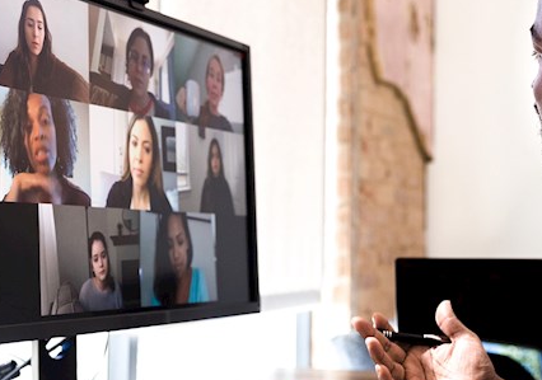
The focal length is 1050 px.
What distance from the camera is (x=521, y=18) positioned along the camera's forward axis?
4.80 m

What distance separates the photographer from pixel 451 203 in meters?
4.98

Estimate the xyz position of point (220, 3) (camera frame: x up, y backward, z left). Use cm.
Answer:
(57, -319, 15)

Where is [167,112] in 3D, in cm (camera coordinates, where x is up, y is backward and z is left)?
(12, -164, 16)

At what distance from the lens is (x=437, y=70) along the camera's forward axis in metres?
5.02

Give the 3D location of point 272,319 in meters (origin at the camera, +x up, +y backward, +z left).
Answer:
(-0.47, -3.84, -0.01)

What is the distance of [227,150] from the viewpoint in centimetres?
181

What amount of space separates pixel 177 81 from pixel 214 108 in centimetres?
13

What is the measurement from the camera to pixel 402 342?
157 centimetres

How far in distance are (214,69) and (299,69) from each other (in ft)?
6.66

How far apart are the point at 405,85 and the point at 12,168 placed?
137 inches

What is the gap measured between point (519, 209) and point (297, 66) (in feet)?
5.16

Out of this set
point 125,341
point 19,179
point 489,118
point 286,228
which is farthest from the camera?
point 489,118

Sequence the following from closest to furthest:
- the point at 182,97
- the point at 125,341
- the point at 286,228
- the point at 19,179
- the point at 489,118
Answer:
the point at 19,179 → the point at 182,97 → the point at 125,341 → the point at 286,228 → the point at 489,118

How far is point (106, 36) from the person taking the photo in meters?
1.51

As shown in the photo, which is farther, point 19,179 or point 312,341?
point 312,341

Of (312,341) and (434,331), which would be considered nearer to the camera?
(434,331)

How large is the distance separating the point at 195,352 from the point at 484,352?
1.83m

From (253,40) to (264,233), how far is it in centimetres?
63

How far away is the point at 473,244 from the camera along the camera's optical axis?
494 centimetres

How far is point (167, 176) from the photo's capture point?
5.35 ft

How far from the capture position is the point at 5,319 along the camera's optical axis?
1.29 meters

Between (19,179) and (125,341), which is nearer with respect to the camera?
(19,179)
